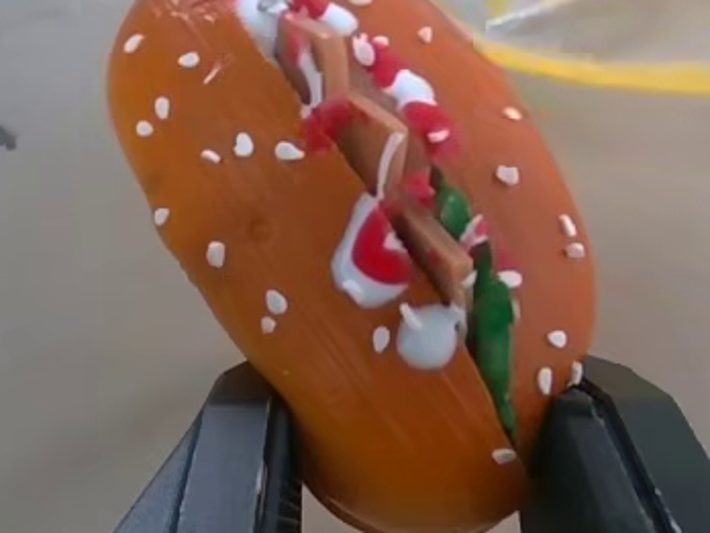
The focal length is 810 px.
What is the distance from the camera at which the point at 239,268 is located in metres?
0.076

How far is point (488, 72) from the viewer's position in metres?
0.088

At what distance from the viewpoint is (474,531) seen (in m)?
0.076

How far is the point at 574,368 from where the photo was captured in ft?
0.256

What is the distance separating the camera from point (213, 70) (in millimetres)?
81

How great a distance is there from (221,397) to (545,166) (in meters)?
0.041

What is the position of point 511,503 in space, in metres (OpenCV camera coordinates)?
(0.015, 0.022, 0.076)

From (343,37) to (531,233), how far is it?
27 mm

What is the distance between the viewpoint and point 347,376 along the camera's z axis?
73mm

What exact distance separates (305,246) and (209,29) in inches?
1.02

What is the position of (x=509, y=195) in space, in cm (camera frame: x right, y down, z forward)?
(1.5, -0.7, 8.0)

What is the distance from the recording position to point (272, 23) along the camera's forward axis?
82 millimetres

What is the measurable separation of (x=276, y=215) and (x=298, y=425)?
2.0 centimetres

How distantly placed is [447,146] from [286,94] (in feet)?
0.054

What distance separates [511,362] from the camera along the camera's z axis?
0.075 meters

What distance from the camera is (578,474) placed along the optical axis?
0.069 m

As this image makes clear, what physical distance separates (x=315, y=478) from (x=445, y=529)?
0.013 meters

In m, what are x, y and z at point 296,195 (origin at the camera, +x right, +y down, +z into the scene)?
(-0.006, -0.007, 0.075)
